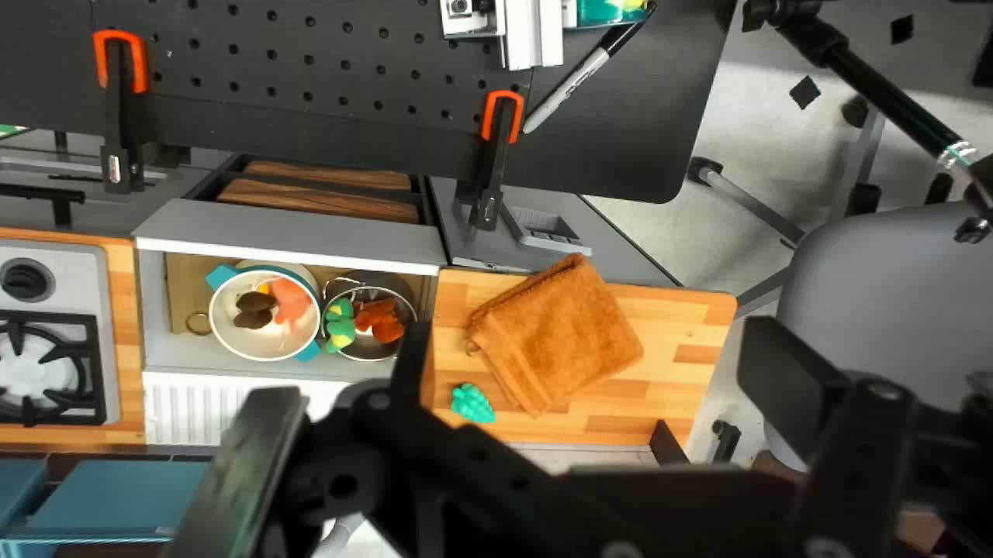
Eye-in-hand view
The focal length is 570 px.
### What horizontal direction, left or right, takes the metal pot @ (x=368, y=356) to the orange towel @ (x=559, y=333) in this picture?
right

### Would you say the orange towel @ (x=559, y=333) is narrower than 300 mm? Return a boolean.
true

